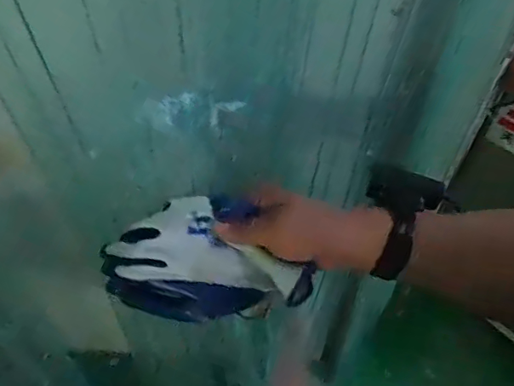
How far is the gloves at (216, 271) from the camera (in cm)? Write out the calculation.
Edge pixels: (101, 266), (316, 267)
Real span: about 18.4 cm
Apparent span = sqrt((316 - 101)^2 + (267 - 266)^2) = 215 px
Focal length: about 490 px
Depth = focal length * real span / apparent span = 490 * 18.4 / 215 = 41.9 cm
